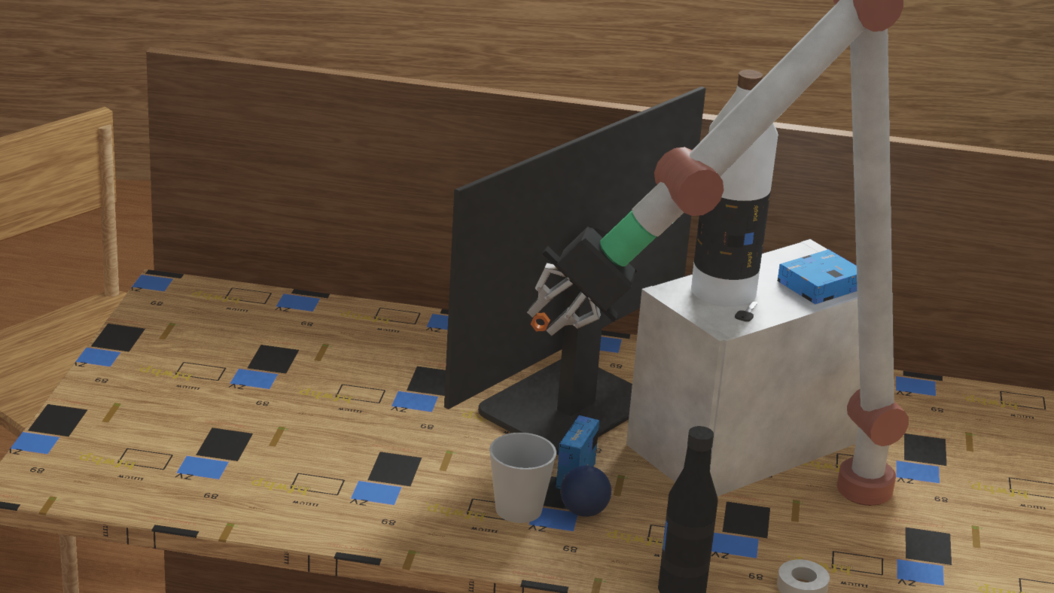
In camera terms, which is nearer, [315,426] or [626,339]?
[315,426]

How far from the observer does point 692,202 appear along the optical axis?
7.106 feet

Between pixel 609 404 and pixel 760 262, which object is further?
pixel 609 404

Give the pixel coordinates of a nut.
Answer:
(539, 327)

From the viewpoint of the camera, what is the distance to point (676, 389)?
8.360ft

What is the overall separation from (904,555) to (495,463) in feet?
1.781

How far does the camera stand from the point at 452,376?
8.223ft

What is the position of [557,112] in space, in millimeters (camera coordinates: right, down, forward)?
(46, -276, 2879)

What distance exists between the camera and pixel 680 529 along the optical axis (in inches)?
91.16

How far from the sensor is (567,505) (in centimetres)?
249.5

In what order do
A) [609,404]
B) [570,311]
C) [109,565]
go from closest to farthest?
1. [570,311]
2. [609,404]
3. [109,565]

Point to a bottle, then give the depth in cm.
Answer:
(690, 520), 230.5 cm

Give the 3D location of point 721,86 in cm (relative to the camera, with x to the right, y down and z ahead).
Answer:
(53.0, -57.4, 523.3)

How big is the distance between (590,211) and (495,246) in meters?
0.195

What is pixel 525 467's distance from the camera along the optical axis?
2.529 metres

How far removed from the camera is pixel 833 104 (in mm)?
5268

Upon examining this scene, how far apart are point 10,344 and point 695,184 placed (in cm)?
186.5

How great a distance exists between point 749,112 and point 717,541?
1.992ft

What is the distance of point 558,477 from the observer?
100.83 inches
